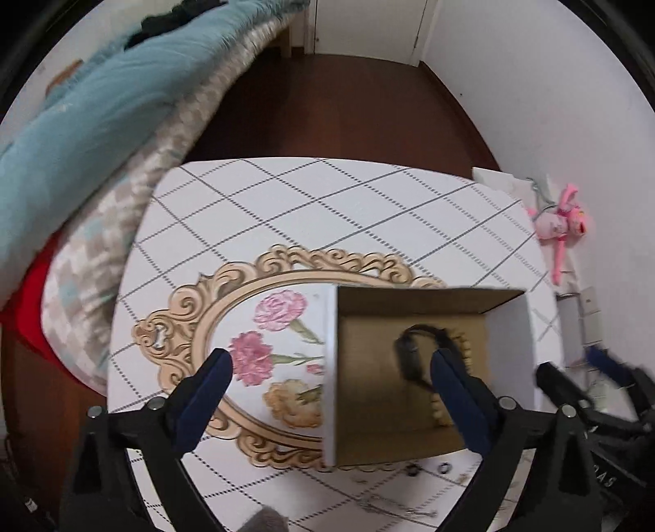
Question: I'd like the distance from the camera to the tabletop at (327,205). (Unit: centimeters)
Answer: 27.1 centimeters.

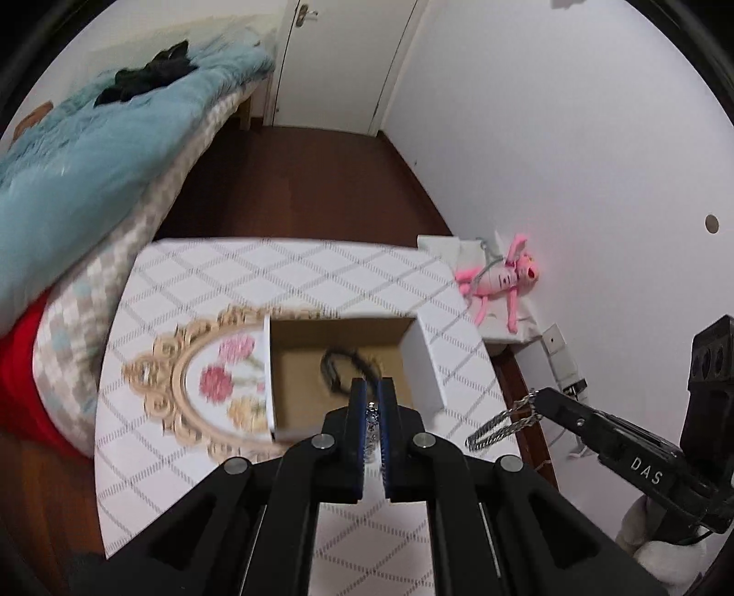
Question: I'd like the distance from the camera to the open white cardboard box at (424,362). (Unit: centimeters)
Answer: 31.9 centimeters.

